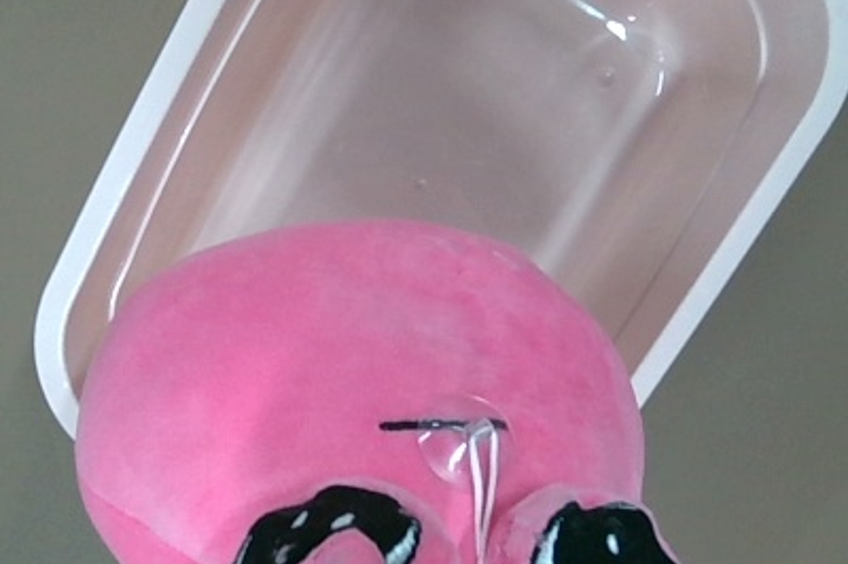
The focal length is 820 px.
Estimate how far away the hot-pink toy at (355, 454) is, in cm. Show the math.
Real size: about 15.1 cm
Edge pixels: (81, 414), (639, 496)
Size in pixels = sqrt((639 - 81)^2 + (496 - 414)^2) = 564 px
Distance from the camera = focal length * real size / size in pixels = 820 * 15.1 / 564 = 22.0 cm
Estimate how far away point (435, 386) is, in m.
0.205
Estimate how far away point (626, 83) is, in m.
0.450
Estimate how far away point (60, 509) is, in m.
0.503
